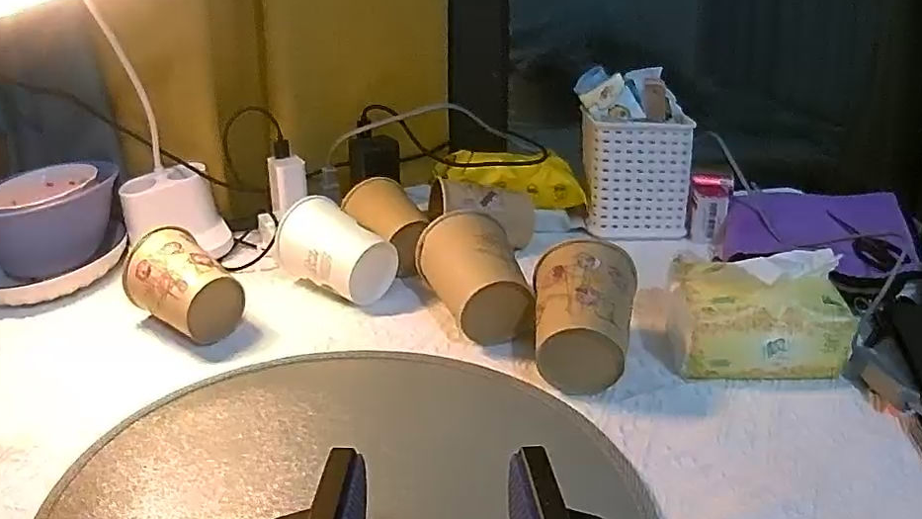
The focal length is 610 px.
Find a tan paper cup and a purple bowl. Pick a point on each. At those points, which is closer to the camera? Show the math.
Tan paper cup: pixel (462, 253), depth ~ 41.4 cm
Purple bowl: pixel (45, 240), depth ~ 46.1 cm
Comparison: 41.4 < 46.1
Closer: tan paper cup
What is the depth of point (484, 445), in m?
0.321
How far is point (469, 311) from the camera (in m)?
0.395
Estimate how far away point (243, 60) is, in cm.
53.7
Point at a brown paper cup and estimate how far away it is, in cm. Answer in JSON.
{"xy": [172, 280], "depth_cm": 40.2}
